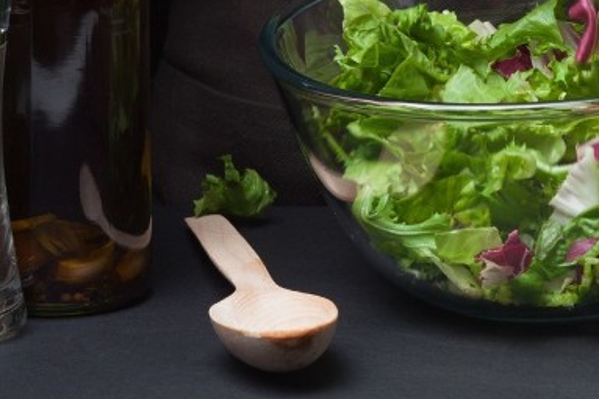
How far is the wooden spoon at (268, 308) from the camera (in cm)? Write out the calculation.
Edge pixels: (185, 220), (334, 336)
Actual span parallel to the image plane ≈ 8.1 cm
Apparent span = √((334 − 185)² + (336 − 220)²) = 189 px
Focal length ≈ 3770 px
Distance from the camera = focal length × actual span / apparent span = 3770 × 8.1 / 189 = 161.6 cm
